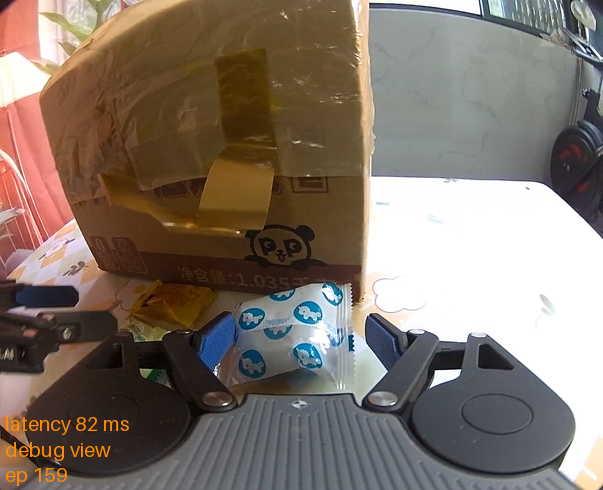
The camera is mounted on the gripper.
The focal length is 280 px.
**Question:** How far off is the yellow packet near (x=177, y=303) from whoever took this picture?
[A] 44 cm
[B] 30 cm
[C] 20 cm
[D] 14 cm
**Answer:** C

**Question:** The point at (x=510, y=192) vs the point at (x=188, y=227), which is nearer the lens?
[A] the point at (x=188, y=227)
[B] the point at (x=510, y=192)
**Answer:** A

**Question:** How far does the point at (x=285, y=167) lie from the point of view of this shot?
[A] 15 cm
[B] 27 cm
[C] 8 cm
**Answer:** A

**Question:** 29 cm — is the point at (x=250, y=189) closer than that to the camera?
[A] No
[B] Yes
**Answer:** B

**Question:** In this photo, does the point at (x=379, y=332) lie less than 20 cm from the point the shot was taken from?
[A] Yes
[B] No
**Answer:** A

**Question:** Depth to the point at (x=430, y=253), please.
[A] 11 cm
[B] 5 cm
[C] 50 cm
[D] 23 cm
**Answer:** D

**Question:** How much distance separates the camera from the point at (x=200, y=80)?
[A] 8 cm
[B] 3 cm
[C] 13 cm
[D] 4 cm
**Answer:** C

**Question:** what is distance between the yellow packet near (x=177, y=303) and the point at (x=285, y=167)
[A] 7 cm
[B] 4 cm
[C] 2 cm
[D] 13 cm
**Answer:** D

